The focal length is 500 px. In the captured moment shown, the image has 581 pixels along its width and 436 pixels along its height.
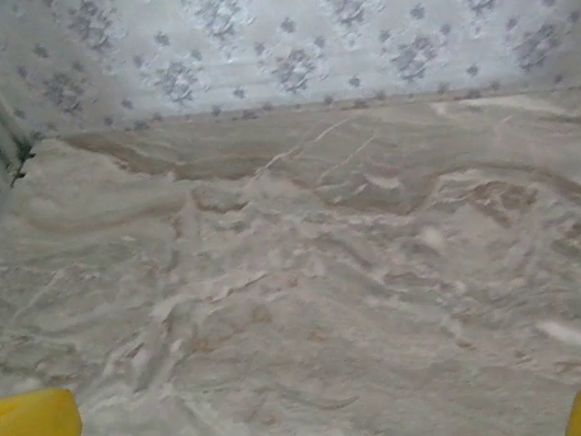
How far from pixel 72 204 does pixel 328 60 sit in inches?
10.64

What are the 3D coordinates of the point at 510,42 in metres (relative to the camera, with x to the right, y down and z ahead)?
(0.208, -0.165, 0.461)

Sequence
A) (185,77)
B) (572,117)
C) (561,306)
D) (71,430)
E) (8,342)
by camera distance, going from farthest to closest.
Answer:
(185,77) > (572,117) > (8,342) > (561,306) > (71,430)

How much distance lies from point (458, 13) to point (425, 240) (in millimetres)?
217

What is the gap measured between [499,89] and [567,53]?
0.07 m

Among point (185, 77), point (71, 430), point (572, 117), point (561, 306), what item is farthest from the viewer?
point (185, 77)

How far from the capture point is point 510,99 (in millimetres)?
471

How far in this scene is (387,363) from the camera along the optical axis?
1.027 ft

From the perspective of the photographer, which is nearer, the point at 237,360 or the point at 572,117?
the point at 237,360

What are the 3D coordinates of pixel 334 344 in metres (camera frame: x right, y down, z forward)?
(0.030, 0.084, 0.327)

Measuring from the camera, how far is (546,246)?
354mm

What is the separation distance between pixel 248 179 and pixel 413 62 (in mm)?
197

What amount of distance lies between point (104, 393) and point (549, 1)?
47.9 centimetres

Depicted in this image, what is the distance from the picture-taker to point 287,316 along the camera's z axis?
0.35 metres

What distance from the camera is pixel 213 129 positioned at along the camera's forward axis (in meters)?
0.50

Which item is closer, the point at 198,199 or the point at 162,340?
the point at 162,340

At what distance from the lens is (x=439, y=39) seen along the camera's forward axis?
18.12 inches

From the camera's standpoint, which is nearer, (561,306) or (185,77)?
(561,306)

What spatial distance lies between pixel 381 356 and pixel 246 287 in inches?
4.38

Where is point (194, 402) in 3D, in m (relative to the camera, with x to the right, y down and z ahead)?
(-0.061, 0.117, 0.314)

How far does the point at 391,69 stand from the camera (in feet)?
1.59

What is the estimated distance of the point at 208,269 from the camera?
38.3cm

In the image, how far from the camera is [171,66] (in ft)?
1.59
